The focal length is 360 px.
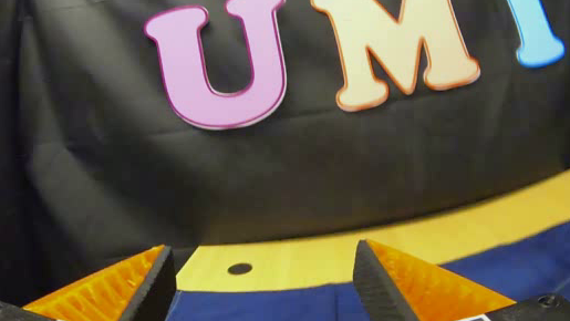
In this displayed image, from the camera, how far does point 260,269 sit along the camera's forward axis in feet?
2.253

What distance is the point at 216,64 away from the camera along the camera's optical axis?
665 millimetres

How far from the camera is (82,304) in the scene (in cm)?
9.6

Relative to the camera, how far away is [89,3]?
2.140 ft

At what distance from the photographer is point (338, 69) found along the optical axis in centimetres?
65.6

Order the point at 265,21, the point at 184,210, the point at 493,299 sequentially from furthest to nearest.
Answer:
the point at 184,210, the point at 265,21, the point at 493,299

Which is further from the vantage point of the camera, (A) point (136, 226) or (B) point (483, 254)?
(A) point (136, 226)

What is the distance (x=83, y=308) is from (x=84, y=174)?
78.5 cm

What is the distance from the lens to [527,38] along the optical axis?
62.4cm

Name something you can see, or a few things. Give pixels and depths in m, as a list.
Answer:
- wooden counter (319, 263): 0.667 m

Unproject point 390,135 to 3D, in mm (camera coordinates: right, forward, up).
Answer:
(211, 687, 51)

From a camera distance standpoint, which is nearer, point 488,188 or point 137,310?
point 137,310

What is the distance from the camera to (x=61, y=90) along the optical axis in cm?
69.8

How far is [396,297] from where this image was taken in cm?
10.9

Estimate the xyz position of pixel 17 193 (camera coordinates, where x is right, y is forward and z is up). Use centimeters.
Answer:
(-62.1, 66.3, -12.1)

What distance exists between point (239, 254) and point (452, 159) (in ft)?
1.688

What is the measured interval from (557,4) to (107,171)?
1178 millimetres

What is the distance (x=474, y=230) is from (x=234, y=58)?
0.625 metres
